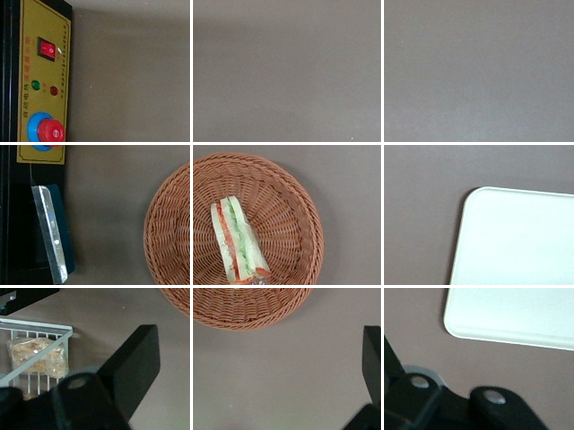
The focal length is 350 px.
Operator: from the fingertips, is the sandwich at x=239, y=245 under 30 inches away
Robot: yes
